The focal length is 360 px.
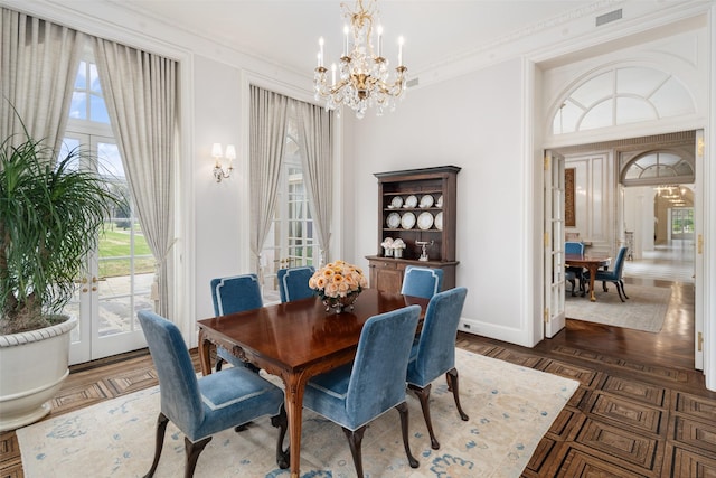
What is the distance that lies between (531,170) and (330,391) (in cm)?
324

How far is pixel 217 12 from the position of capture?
137 inches

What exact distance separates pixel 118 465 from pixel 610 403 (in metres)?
3.34

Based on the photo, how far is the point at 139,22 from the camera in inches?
135

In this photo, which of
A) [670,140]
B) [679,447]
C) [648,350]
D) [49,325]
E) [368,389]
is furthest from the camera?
[670,140]

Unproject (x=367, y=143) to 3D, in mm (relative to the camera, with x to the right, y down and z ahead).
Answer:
(143, -1434, 5441)

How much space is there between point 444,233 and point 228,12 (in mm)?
3255

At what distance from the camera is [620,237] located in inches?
344

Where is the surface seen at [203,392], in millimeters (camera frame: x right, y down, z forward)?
(-817, 808, 1903)

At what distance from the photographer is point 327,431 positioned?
2.35 m

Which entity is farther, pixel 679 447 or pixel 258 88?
pixel 258 88

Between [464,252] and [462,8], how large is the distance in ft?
8.49

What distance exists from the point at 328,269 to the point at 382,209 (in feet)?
8.41

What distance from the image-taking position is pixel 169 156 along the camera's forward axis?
3.71 metres

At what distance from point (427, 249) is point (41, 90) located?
164 inches

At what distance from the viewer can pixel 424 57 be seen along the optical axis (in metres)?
4.46

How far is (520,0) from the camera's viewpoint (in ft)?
10.8

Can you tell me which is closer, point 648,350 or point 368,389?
point 368,389

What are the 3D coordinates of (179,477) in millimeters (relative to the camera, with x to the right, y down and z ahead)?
(-947, 1264, 1915)

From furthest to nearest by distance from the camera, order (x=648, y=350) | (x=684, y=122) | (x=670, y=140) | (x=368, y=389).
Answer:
(x=670, y=140) → (x=648, y=350) → (x=684, y=122) → (x=368, y=389)

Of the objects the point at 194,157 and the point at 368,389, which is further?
the point at 194,157

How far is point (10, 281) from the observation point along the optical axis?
7.90 ft

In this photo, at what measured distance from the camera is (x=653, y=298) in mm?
6414
